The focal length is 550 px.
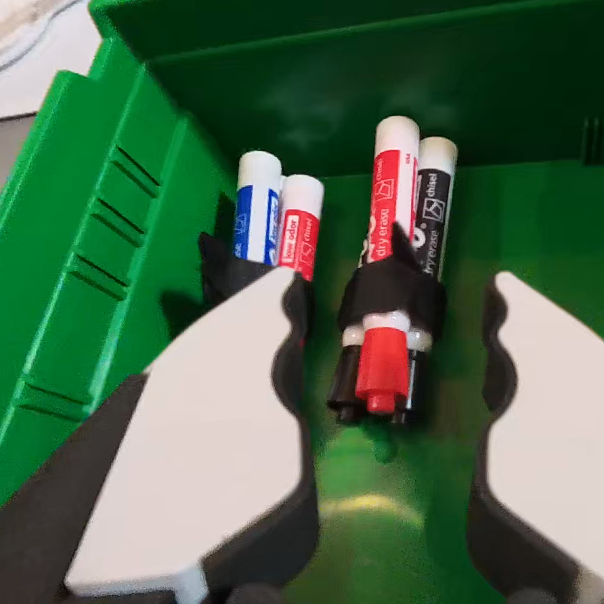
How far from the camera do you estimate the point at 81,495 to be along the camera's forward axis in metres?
0.078

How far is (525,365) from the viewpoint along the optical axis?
3.60 inches

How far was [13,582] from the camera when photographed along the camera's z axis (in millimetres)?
69

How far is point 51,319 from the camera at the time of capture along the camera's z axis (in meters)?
0.199

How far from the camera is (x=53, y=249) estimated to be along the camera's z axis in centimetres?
20.2

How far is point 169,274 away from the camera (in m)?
0.243

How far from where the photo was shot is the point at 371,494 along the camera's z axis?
0.662ft

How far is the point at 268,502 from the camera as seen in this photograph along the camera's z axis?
0.073 metres
